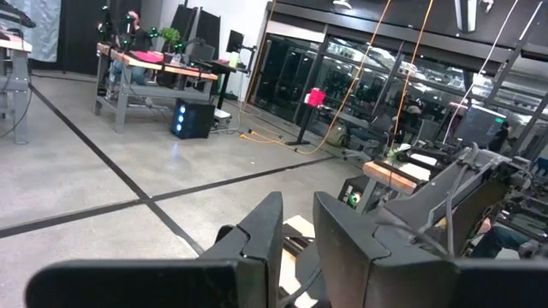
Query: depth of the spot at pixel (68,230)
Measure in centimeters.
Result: 170.1
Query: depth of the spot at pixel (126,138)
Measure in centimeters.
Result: 314.9
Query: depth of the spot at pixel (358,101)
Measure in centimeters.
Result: 496.1
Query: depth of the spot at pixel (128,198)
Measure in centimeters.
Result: 217.7
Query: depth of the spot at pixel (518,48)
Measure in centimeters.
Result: 340.8
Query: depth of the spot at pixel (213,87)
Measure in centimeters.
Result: 399.0
